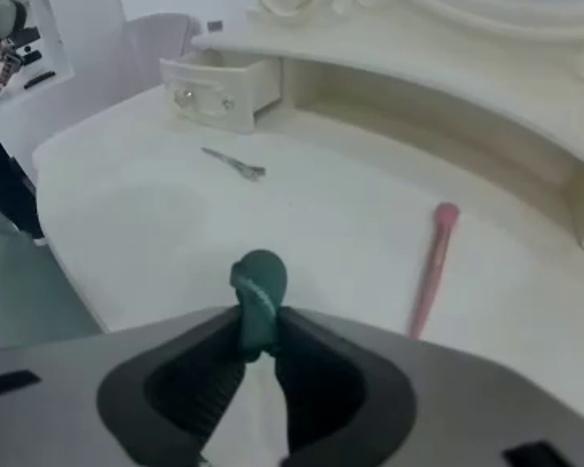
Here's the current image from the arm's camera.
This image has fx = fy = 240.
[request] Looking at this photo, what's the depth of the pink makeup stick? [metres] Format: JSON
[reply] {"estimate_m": 0.169}
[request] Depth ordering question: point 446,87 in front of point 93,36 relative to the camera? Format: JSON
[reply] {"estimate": true}
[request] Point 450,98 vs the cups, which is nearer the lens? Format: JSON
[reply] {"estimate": null}
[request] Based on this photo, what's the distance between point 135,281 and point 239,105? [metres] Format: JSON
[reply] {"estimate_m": 0.204}
